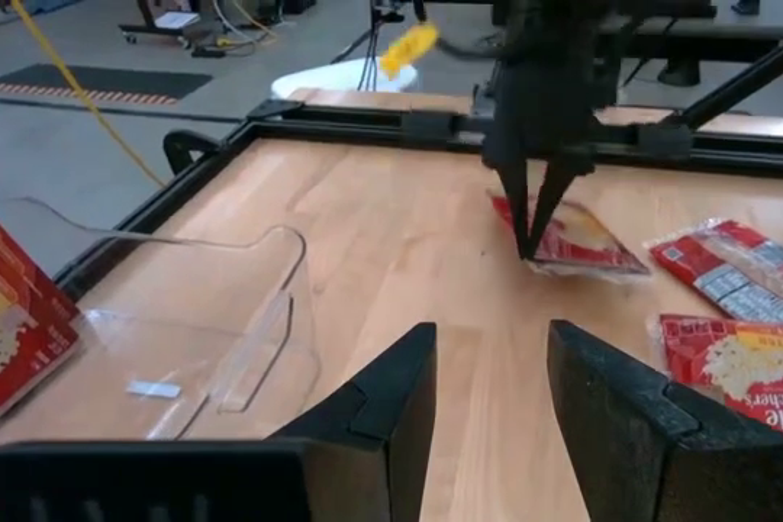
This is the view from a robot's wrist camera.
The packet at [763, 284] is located 14.3 inches from the end effector's fingertips.
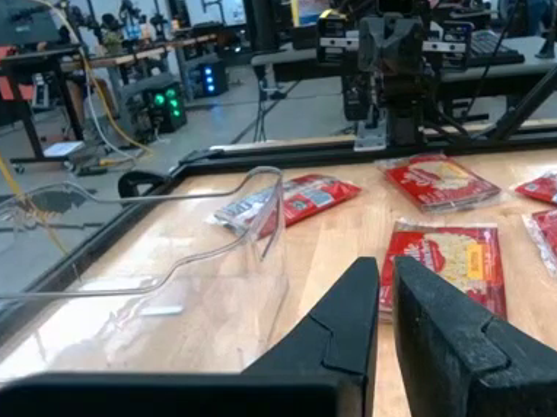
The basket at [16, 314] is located 15.1 inches from the end effector's fingertips.
